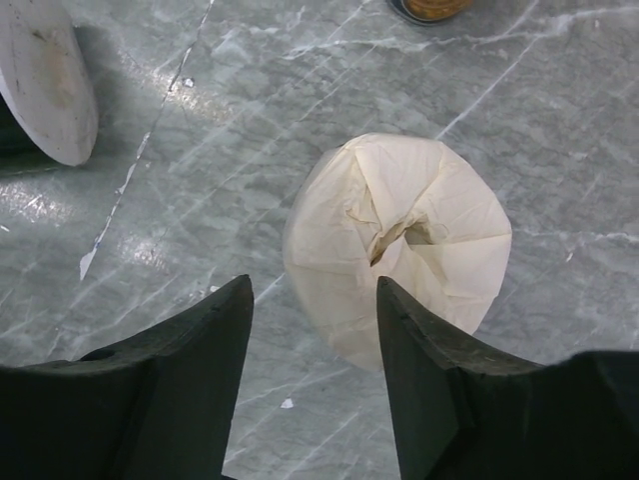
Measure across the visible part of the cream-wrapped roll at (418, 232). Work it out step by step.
Physical span ≈ 10.6 cm
Endpoints: (298, 296), (493, 194)
Span in the image = √((493 − 298)² + (296 − 194)²) = 220 px
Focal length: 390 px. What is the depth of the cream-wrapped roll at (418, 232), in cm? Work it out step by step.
Depth = focal length × physical span / span in the image = 390 × 10.6 / 220 = 18.8 cm
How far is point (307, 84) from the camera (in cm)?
27.2
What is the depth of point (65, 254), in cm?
26.1
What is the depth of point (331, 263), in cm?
16.7
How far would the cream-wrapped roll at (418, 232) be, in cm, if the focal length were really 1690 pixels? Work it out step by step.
Depth = focal length × physical span / span in the image = 1690 × 10.6 / 220 = 81.4 cm
